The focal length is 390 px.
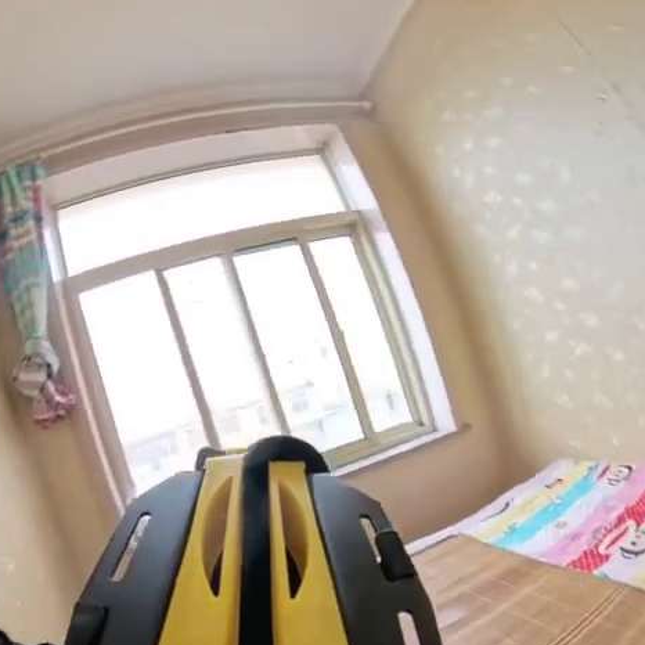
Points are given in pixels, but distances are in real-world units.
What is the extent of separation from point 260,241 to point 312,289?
41.7cm

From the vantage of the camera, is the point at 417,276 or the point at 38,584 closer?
the point at 38,584

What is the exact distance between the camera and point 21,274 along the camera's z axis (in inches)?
60.64

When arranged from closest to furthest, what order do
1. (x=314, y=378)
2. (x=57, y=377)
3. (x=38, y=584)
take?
1. (x=38, y=584)
2. (x=57, y=377)
3. (x=314, y=378)

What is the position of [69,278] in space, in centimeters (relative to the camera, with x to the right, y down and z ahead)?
(-136.9, -34.1, 192.5)

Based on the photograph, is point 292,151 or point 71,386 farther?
point 292,151

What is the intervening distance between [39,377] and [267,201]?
1715mm

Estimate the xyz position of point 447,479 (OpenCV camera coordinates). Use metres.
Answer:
(0.706, 0.788, 1.945)

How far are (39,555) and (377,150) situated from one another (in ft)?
9.583

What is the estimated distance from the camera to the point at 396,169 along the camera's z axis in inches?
100.69

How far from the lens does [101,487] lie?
1.453 metres

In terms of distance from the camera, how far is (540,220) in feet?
5.742

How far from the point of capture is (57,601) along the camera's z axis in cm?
99.2

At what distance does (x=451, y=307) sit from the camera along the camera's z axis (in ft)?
7.611

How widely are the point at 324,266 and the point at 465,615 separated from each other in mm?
2007

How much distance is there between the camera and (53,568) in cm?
109.0

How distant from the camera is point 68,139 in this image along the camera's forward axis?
194.2 cm

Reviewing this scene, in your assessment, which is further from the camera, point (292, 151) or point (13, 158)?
point (292, 151)

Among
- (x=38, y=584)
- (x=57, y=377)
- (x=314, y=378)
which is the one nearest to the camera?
(x=38, y=584)

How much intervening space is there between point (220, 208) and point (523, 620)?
2468 mm

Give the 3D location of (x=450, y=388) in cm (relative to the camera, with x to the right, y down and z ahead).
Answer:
(72.3, 32.9, 214.7)

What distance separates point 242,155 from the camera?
2.557 m

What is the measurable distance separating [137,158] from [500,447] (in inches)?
106.37
